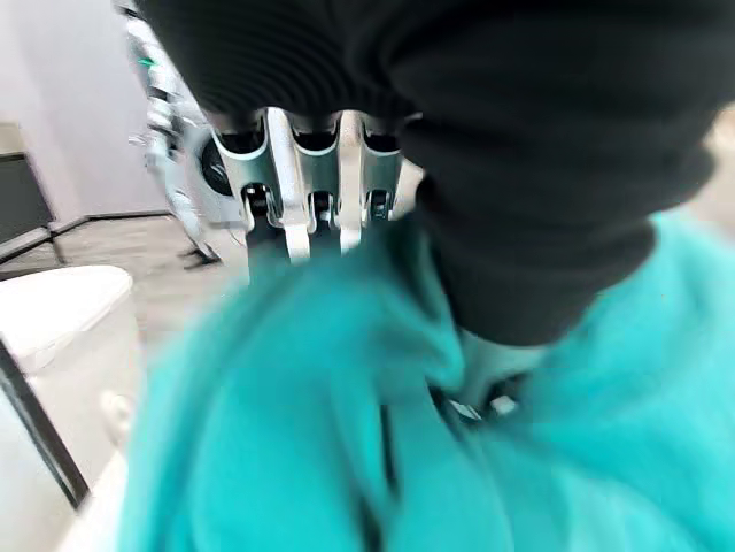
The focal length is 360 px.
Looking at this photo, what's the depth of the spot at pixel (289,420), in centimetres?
8.1 cm
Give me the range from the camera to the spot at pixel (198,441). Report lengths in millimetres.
80 mm
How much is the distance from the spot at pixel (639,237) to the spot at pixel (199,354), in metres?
0.101 m
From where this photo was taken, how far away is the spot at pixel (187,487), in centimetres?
7.9 cm
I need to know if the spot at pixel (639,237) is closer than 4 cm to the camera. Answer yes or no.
no
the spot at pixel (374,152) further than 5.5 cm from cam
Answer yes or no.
yes
